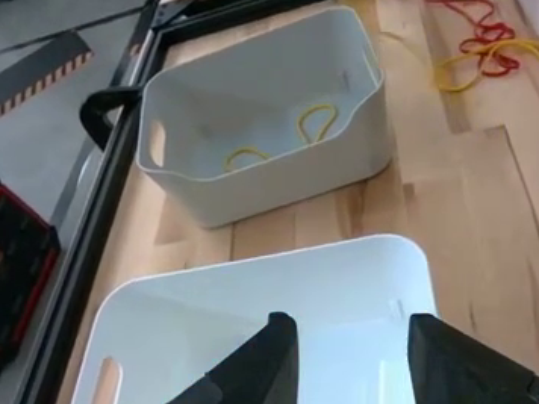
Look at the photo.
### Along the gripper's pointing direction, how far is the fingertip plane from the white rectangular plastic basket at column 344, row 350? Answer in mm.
roughly 179 millimetres

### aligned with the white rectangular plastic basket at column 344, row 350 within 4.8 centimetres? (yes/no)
no

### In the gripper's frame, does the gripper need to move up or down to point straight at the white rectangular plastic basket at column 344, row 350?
down

